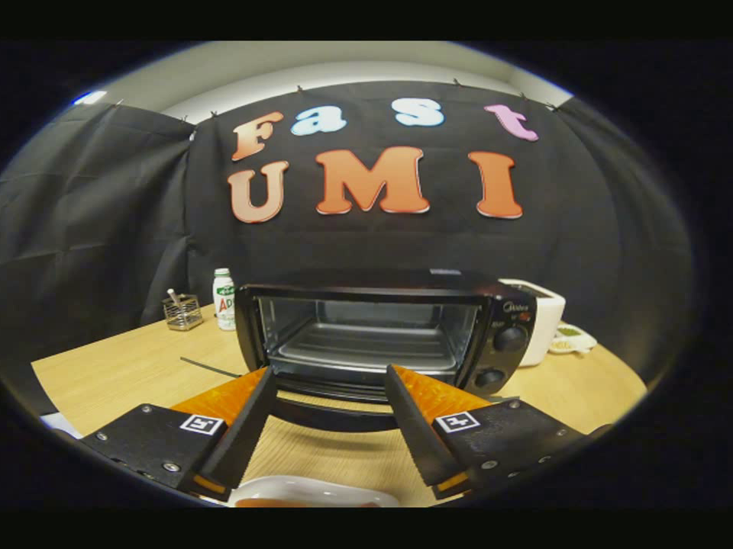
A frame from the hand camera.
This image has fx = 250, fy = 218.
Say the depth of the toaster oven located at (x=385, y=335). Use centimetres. 40.3
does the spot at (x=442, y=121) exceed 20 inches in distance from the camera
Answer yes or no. Yes.
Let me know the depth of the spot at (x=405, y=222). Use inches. 34.0
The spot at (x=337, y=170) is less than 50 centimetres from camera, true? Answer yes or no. No.
